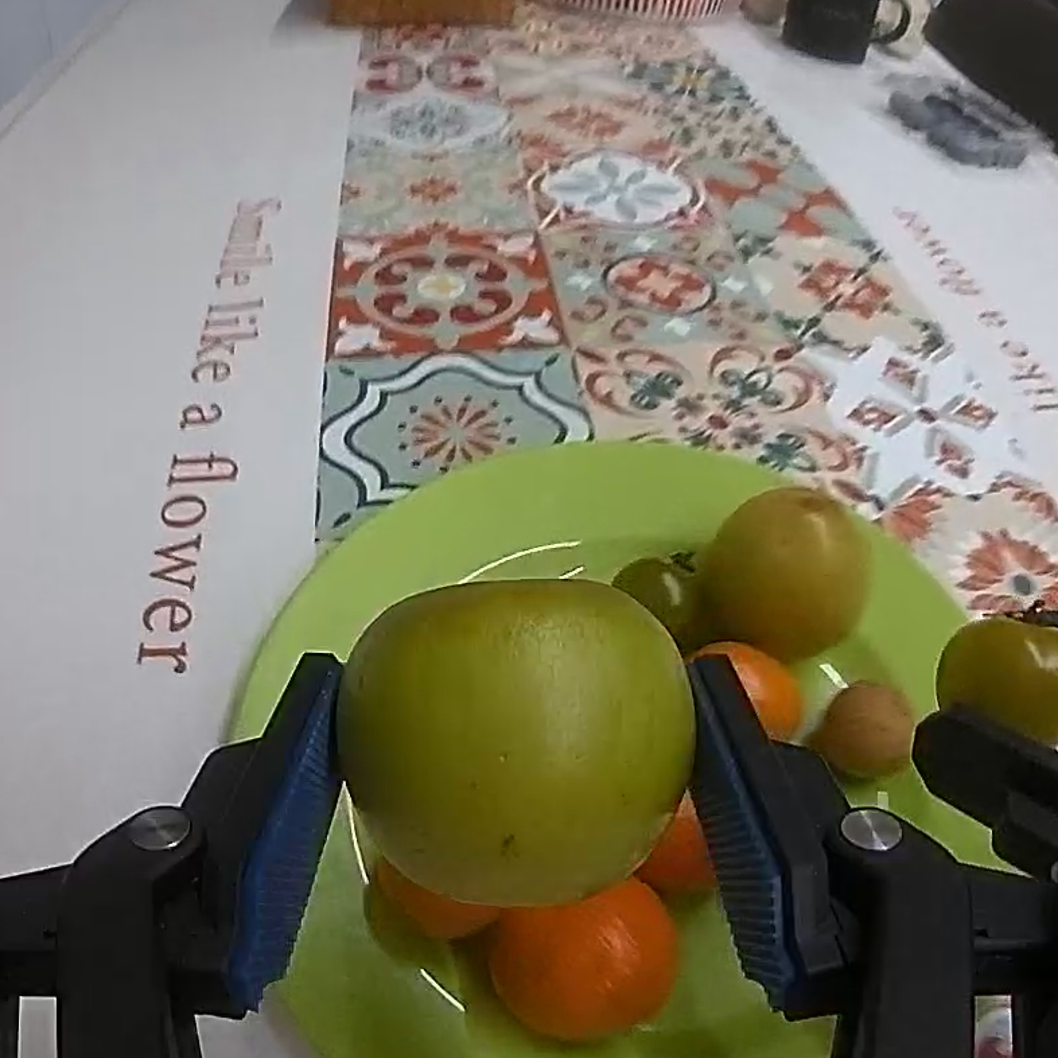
Query: Find the depth of the large green apple @ [510, 723].
Result: About 9.0 centimeters
Query: I'd like to know the width of the large green apple @ [510, 723].
Result: About 4.5 centimeters
